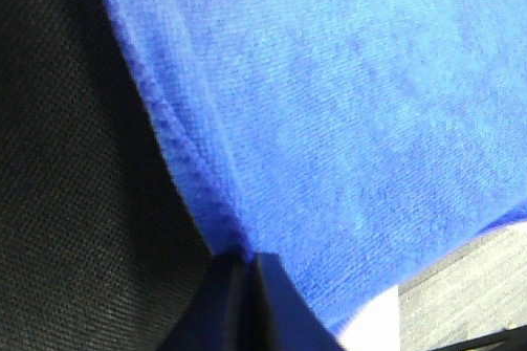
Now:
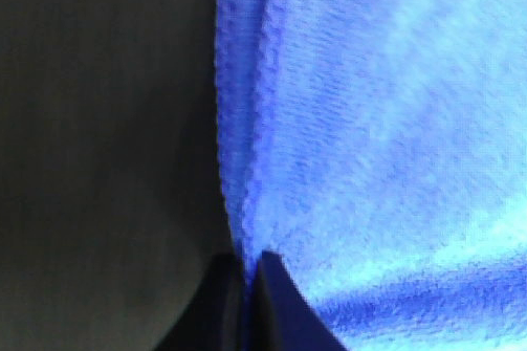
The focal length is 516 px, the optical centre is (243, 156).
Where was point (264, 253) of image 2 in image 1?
on the gripper
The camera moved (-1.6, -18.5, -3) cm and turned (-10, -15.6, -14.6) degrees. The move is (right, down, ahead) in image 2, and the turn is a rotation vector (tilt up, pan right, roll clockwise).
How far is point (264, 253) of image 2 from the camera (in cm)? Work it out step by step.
In image 1: it moves with the camera, so can't triangulate
Estimated depth ≈ 11.7 cm
